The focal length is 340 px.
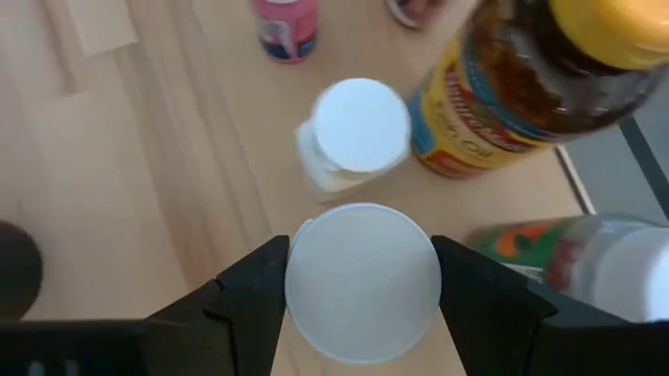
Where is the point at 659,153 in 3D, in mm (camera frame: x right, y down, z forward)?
(1188, -132, 1226)

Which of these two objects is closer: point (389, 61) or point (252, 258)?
point (252, 258)

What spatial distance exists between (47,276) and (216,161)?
142 mm

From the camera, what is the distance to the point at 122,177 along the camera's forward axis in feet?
0.825

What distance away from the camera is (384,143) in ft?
0.446

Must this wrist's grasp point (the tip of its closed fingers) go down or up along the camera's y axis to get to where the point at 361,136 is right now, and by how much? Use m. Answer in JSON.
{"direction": "up", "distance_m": 0.040}

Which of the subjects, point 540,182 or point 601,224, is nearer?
point 601,224

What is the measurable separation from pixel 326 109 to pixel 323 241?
0.197 ft

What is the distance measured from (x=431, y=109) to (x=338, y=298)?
0.393 feet

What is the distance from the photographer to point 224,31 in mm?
226

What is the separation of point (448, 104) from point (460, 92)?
1.3 cm

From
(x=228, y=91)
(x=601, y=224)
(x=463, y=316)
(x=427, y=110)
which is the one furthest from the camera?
(x=228, y=91)

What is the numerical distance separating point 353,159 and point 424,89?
3.16 inches

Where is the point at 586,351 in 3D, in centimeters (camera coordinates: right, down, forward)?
(3.8, 2.4, 5.0)

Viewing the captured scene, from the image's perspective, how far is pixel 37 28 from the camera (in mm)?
262

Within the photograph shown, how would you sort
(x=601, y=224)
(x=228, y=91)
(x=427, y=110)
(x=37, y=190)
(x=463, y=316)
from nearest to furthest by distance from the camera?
(x=463, y=316) → (x=601, y=224) → (x=427, y=110) → (x=228, y=91) → (x=37, y=190)

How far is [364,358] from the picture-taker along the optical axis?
0.313 feet

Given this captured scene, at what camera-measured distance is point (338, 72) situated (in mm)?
228

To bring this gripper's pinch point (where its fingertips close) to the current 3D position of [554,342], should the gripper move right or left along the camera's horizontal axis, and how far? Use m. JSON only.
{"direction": "right", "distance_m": 0.026}

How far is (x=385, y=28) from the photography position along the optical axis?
0.235 meters

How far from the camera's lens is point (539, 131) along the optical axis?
0.427 ft

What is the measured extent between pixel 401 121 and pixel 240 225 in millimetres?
160

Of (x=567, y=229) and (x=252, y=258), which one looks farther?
(x=567, y=229)

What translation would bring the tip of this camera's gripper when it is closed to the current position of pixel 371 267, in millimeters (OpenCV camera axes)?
(1, 4, -11)

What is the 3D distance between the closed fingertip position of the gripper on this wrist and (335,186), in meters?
0.053

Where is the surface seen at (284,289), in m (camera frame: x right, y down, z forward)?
(-0.013, 0.028, 0.094)

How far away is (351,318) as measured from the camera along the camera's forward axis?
3.81 inches
